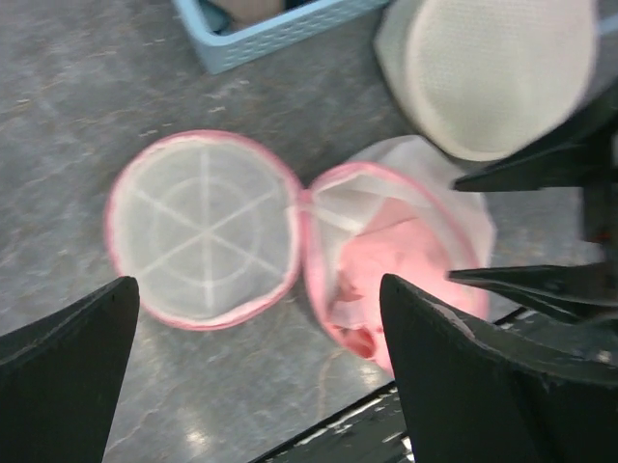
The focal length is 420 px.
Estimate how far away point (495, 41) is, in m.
0.320
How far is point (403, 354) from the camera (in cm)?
12.3
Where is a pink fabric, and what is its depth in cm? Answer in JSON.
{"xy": [396, 248], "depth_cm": 32.6}
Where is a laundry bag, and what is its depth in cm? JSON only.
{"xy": [220, 227], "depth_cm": 35.5}
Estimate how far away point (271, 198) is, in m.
0.355
